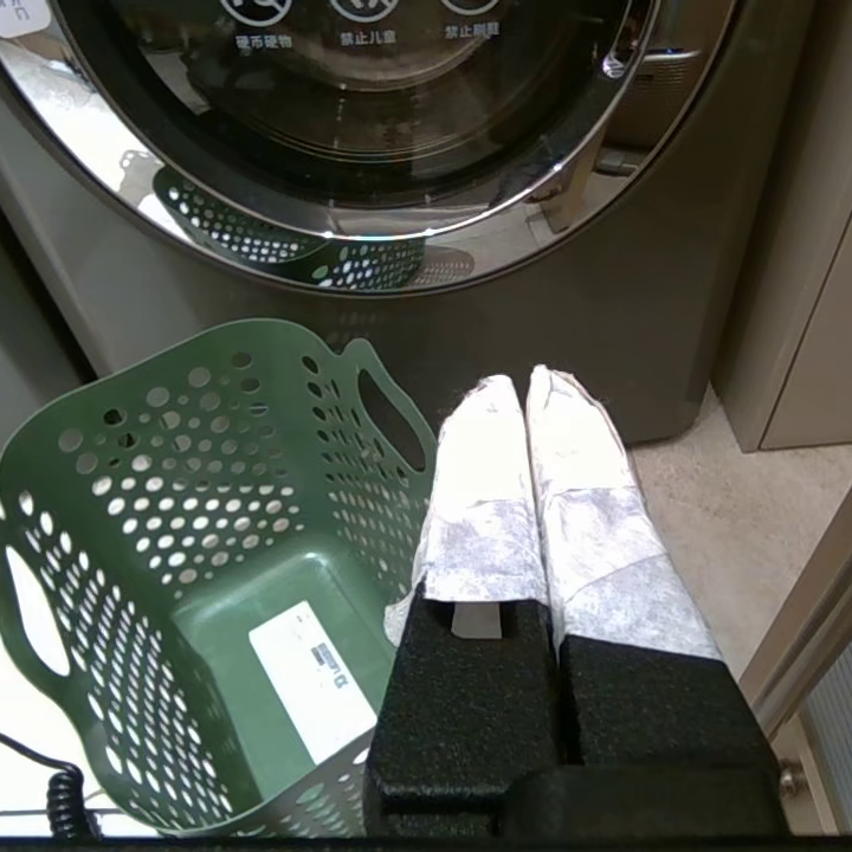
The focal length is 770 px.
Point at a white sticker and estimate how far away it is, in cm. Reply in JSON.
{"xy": [311, 678], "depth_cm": 74.5}
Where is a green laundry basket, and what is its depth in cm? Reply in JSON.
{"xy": [212, 495], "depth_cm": 74.1}
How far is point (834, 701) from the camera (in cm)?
53.1
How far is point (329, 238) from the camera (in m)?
0.620
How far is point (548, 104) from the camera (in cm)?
56.6
